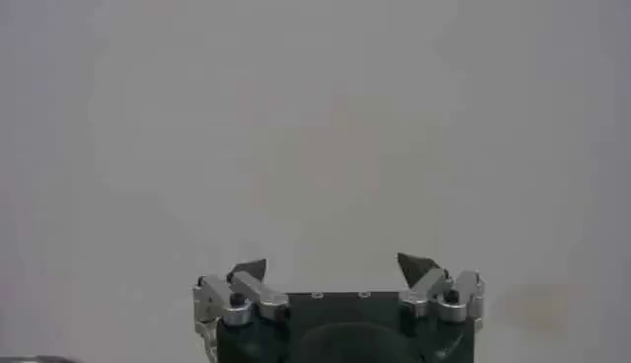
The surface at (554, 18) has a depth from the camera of 37.9cm.
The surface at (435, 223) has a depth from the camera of 43.5cm.
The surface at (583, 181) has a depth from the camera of 40.4cm.
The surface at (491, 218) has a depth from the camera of 43.0cm.
